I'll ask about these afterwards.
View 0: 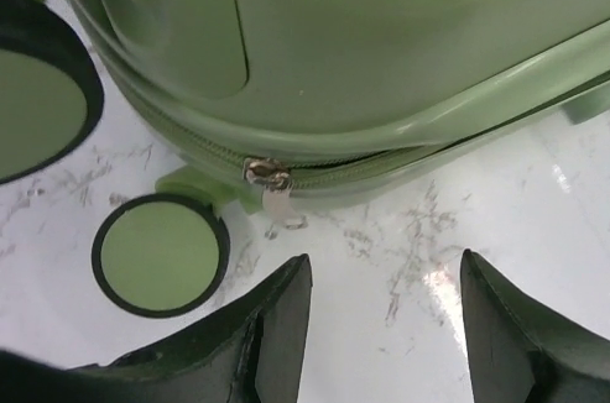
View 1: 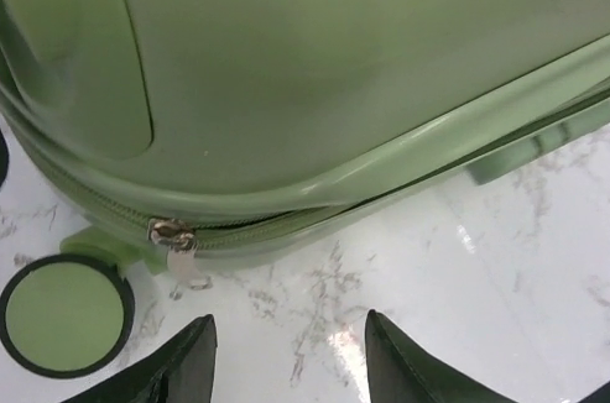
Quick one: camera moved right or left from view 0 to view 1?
Right.
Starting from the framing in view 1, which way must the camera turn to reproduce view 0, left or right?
Left.
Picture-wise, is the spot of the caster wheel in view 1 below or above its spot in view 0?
Below.
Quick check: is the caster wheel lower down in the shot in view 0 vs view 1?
No.
